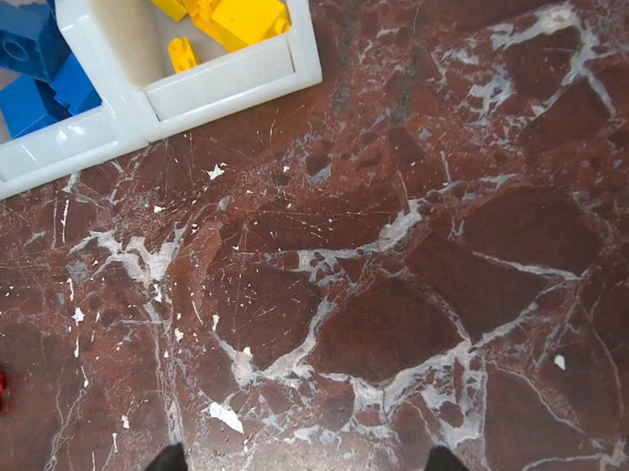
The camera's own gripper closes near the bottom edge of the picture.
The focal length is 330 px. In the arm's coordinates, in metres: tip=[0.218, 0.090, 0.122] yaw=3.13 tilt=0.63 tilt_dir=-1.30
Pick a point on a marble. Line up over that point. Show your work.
Marble: pixel (402, 282)
Going straight down, the gripper lands at: (336, 384)
Offset right in the image ≈ 0.042 m
Offset up in the image ≈ 0.059 m
Image right, in the arm's axes = (cos(yaw), sin(yaw)) = (cos(3.13), sin(3.13)) = (-1.000, 0.012)
Image up, in the arm's axes = (-sin(yaw), cos(yaw)) = (-0.012, -1.000)
Move = offset right · image right + offset up · image up = 0.042 · (-1.000, 0.012) + 0.059 · (-0.012, -1.000) = (-0.043, -0.058) m
Target = tip + move = (0.218, 0.090) + (-0.043, -0.058) = (0.175, 0.032) m
Length of the move = √((-0.043)² + (-0.058)²) = 0.072 m
Lined up to begin with (within 0.02 m)? 0.072 ≥ 0.02, so no
